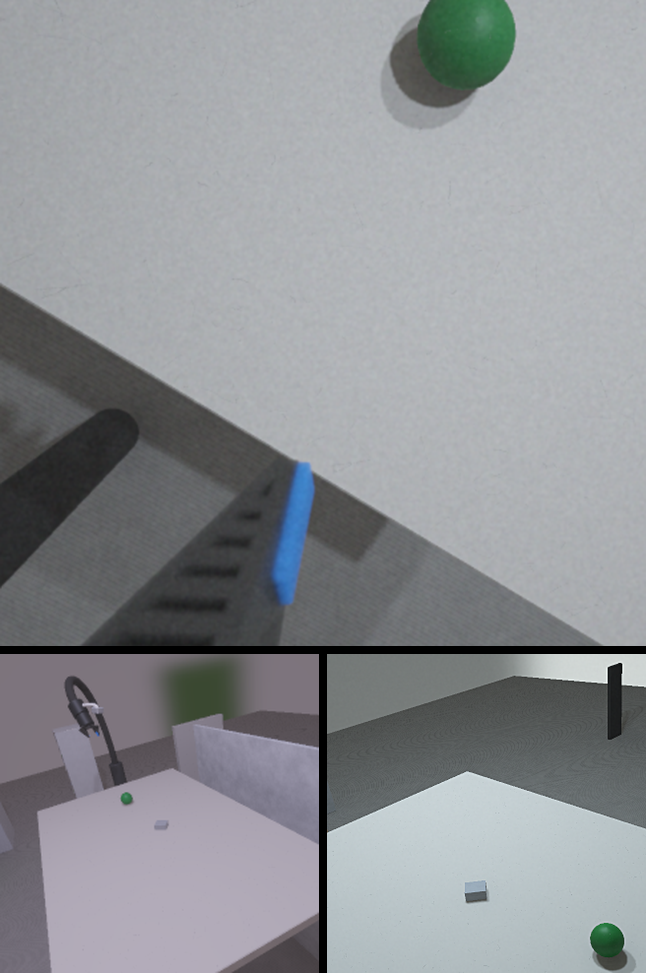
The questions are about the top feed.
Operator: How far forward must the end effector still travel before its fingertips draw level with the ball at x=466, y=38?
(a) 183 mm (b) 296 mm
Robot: (b) 296 mm
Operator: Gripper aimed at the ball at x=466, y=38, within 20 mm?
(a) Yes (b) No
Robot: (a) Yes
